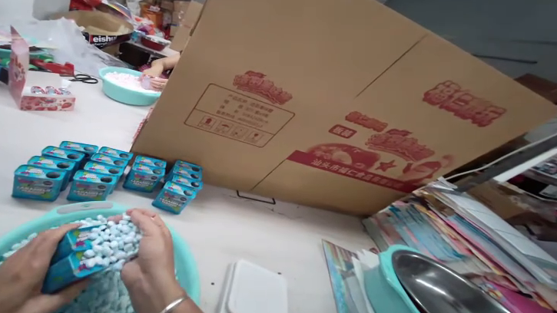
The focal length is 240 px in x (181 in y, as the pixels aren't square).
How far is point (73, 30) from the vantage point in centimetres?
84.9

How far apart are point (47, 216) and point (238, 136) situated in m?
0.454

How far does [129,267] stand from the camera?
0.935 feet

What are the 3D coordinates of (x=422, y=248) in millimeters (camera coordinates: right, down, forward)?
(413, 358, 921)

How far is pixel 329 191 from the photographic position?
36.99 inches

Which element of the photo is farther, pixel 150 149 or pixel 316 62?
pixel 150 149

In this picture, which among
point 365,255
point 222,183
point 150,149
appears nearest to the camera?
point 150,149

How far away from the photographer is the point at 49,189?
40.2 cm

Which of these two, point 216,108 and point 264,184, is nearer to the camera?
point 216,108

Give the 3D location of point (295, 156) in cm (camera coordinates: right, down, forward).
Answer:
(4.3, -0.1, 75.1)

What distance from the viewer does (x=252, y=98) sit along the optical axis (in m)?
0.548

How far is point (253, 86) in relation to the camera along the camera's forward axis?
52.6 cm

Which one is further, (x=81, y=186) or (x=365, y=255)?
(x=365, y=255)

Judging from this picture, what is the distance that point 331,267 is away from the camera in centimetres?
79.7

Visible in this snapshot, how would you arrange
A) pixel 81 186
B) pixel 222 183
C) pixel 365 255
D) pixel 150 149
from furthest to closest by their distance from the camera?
pixel 365 255
pixel 222 183
pixel 150 149
pixel 81 186

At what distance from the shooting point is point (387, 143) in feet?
2.566

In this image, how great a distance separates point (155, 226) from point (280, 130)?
440 millimetres

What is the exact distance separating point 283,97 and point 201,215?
1.495 feet

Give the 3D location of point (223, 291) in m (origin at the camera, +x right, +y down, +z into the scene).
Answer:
(-0.115, 0.357, 0.518)

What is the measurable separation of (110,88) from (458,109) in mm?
1148

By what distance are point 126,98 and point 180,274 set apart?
33.25 inches

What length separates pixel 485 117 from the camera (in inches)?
31.06

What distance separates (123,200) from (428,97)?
81.8 cm
